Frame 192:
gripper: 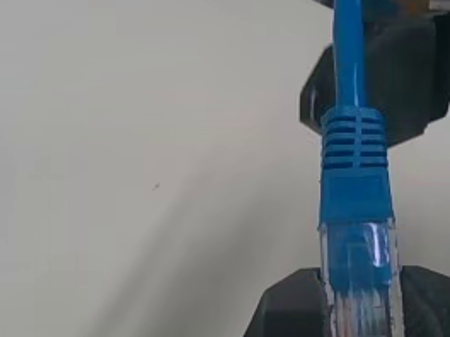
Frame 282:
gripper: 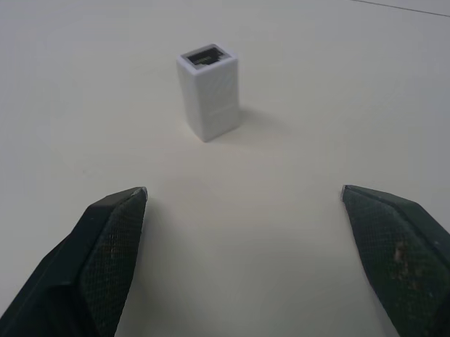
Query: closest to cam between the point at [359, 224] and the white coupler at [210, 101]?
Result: the point at [359, 224]
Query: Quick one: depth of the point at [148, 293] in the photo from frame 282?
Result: 86 mm
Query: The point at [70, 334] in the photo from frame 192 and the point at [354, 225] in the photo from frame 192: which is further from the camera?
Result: the point at [70, 334] in the photo from frame 192
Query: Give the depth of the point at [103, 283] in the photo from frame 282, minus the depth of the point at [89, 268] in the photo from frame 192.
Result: -197 mm
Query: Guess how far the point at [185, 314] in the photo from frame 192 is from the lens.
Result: 255 mm
